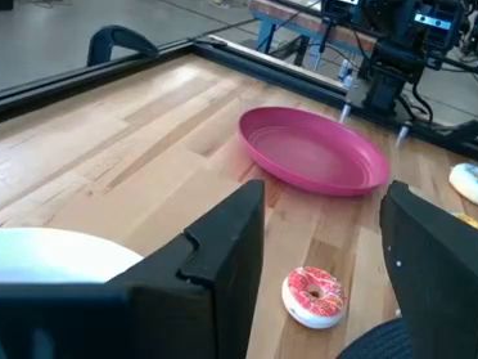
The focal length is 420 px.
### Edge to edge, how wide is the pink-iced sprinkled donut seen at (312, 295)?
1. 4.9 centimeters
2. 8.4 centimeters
1.

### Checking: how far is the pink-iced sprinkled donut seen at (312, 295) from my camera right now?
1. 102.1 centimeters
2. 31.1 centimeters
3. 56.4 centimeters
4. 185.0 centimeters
2.

